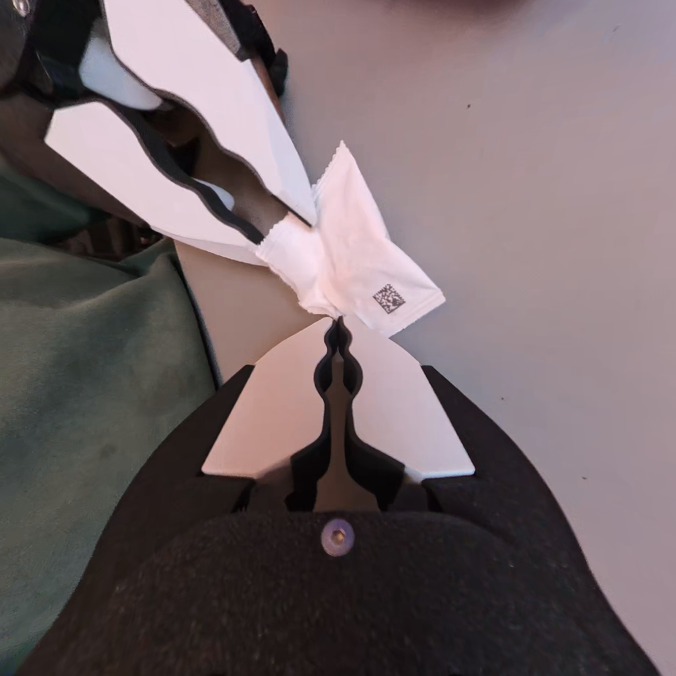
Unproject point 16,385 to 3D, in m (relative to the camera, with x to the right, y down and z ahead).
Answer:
(-0.205, 0.030, 0.181)

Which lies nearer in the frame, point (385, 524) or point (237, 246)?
point (385, 524)

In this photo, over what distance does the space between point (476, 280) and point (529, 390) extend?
42mm

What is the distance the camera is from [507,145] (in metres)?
0.093

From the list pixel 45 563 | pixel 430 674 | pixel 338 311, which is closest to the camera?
pixel 430 674

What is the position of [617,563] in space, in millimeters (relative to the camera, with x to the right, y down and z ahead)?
(85, 69, 87)

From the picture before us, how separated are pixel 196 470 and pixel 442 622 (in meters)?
0.054

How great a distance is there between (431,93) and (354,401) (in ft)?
0.386

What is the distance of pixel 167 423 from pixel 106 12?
217mm

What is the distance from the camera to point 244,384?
88mm

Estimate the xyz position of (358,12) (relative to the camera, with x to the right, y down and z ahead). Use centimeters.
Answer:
(0.9, -14.1, 12.3)

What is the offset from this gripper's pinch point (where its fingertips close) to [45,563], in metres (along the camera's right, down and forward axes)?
(-0.176, 0.145, 0.027)

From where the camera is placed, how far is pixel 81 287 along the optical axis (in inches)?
9.10

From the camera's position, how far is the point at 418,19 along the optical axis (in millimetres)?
107

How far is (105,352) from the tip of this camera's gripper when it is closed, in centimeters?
18.7

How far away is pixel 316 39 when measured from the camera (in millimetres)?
139

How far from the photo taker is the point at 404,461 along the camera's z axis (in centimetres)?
6.6

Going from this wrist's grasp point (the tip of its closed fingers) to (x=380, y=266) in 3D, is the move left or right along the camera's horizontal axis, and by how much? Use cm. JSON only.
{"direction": "right", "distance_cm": 1.8}

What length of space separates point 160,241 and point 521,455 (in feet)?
1.223

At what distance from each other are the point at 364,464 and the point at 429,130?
121 mm

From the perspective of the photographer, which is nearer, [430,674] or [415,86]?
[430,674]

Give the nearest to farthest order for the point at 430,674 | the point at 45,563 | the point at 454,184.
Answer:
1. the point at 430,674
2. the point at 454,184
3. the point at 45,563

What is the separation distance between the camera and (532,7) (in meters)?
0.085

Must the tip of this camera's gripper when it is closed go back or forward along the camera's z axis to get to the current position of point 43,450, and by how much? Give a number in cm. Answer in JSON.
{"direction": "forward", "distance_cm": 3.6}

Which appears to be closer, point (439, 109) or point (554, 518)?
point (554, 518)

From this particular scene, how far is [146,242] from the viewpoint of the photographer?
487 millimetres

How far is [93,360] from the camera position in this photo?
8.14 inches
